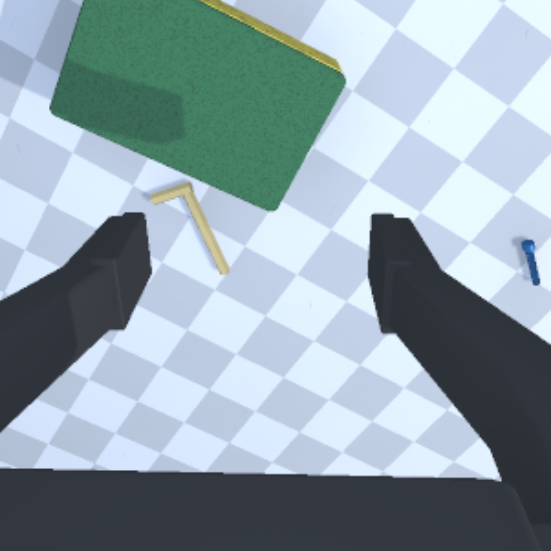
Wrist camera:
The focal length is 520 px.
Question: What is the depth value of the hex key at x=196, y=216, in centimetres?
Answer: It's 26.1 cm away.

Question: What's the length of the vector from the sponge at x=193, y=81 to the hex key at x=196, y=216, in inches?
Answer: About 3.2 in, straight-line.

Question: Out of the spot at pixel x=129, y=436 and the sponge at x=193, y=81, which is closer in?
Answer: It's the sponge at x=193, y=81.

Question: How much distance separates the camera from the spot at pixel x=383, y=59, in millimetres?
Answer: It's roughly 221 mm from the lens.

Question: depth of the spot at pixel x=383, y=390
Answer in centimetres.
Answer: 32.9 cm, roughly.

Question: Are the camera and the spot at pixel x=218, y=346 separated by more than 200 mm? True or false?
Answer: True.

